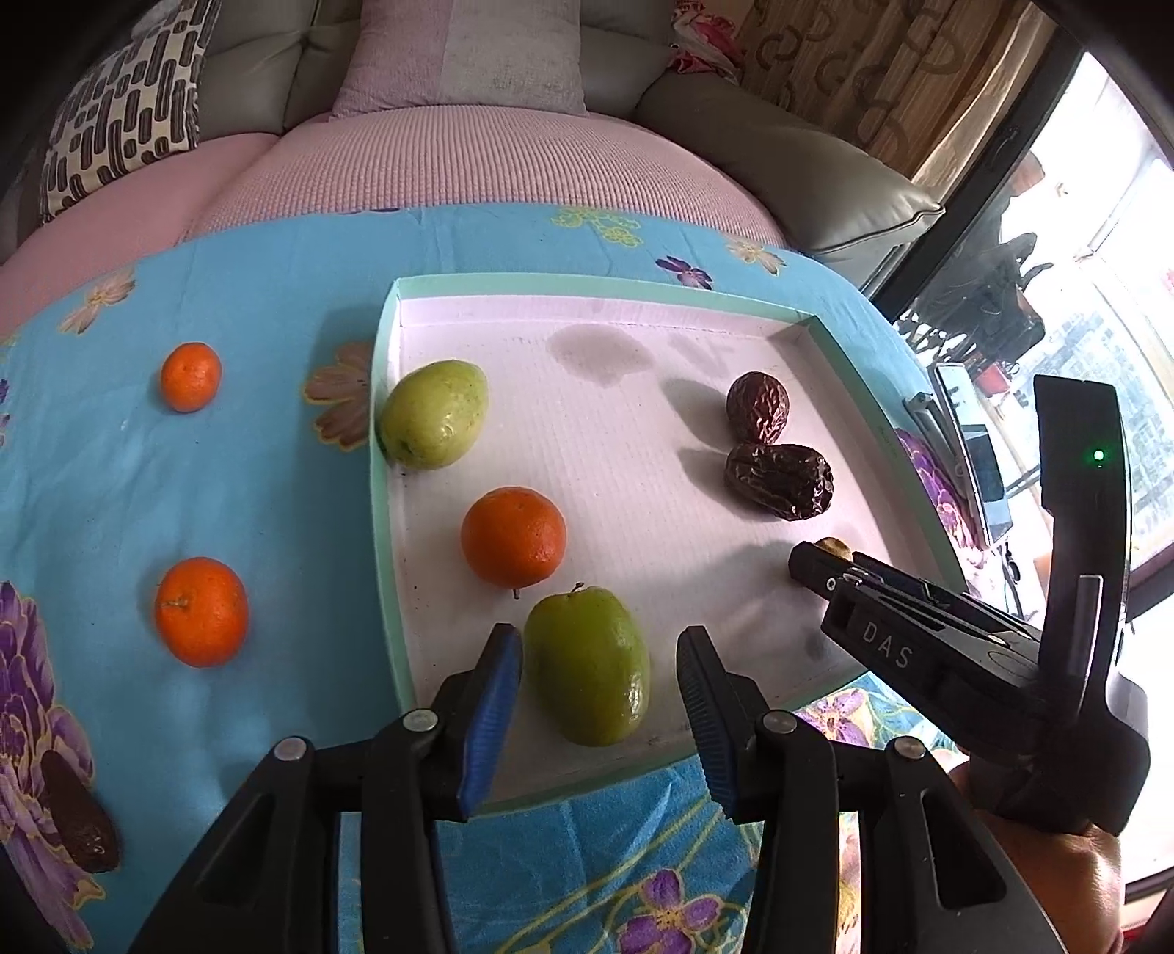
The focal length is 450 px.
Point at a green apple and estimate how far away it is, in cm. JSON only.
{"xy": [588, 665], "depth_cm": 12.0}
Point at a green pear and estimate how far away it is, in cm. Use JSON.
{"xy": [434, 423], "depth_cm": 14.6}
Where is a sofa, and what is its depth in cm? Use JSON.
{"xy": [470, 146], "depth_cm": 34.7}
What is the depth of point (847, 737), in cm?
16.9
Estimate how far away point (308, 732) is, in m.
0.117
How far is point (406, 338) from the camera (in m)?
0.204
